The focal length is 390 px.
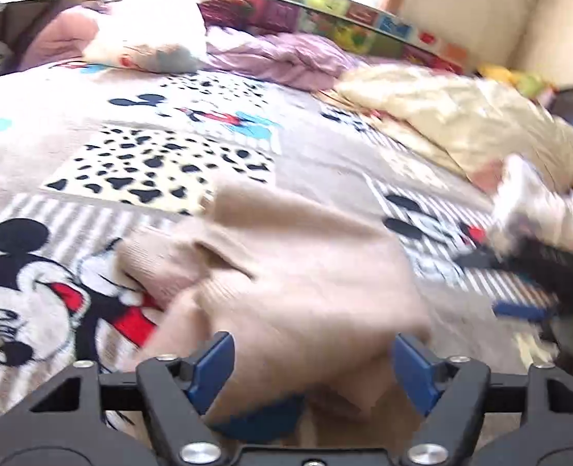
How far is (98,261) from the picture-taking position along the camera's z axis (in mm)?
296

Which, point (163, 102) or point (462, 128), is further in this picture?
point (462, 128)

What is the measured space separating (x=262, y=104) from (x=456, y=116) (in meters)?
0.498

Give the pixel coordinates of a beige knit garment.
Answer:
(303,270)

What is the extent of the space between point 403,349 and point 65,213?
1.115 feet

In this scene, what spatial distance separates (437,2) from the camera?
151.3 centimetres

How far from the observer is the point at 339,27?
4.420ft

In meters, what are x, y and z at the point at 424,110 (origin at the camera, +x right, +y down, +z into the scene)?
(0.360, -0.329, 0.941)

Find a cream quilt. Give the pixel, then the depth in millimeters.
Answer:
[463, 126], 879 millimeters

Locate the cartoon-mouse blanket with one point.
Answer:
(19,281)

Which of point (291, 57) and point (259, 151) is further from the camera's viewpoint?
point (291, 57)

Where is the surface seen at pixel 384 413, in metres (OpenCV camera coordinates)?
(0.066, 0.123, 0.236)

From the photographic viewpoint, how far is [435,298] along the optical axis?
0.379 meters

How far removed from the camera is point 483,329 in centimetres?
35.6

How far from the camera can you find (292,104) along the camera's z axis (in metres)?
0.838

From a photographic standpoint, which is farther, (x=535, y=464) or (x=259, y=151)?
(x=259, y=151)

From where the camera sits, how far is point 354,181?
0.566 metres

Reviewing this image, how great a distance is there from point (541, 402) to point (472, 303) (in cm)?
36.0

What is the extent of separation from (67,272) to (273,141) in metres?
0.413

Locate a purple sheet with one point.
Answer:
(292, 59)

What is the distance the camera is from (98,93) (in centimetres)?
62.9
